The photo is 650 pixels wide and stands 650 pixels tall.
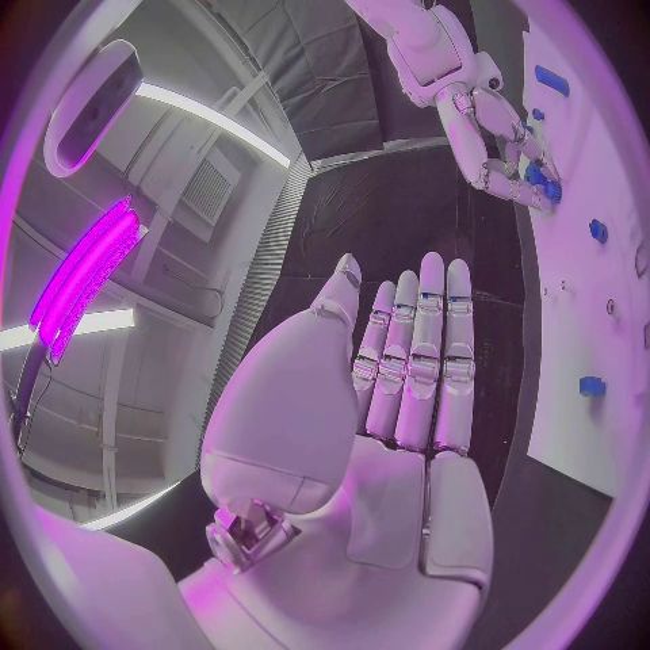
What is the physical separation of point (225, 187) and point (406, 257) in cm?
217.7

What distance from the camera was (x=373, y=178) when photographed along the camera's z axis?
0.962 m

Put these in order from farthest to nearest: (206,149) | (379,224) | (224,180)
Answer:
(224,180)
(206,149)
(379,224)

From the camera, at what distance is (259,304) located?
126.8 cm

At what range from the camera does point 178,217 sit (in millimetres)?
1498

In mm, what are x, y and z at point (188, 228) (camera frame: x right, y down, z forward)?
(-1560, -901, 1617)

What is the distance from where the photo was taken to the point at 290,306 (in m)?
1.069

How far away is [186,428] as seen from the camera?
1466 millimetres

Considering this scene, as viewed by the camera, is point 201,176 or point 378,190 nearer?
point 378,190

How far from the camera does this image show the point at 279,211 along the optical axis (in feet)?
4.666

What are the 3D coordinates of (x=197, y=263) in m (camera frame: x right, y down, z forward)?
(-1.521, -0.604, 1.787)

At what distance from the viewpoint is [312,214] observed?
3.818 ft

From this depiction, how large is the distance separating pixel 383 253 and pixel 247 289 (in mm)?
1112

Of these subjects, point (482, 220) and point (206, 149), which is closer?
point (482, 220)

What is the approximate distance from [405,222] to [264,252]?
3.536 ft

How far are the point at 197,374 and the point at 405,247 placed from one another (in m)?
1.970

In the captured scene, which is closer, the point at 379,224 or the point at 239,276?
the point at 379,224

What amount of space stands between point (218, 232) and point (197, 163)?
703 millimetres

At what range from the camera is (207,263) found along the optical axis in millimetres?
1827

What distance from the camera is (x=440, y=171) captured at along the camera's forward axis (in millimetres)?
737

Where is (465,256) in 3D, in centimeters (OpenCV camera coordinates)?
(56.2, -23.2, 60.4)

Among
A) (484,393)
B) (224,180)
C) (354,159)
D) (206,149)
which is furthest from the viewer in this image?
(224,180)

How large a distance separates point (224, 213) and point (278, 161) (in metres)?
0.819
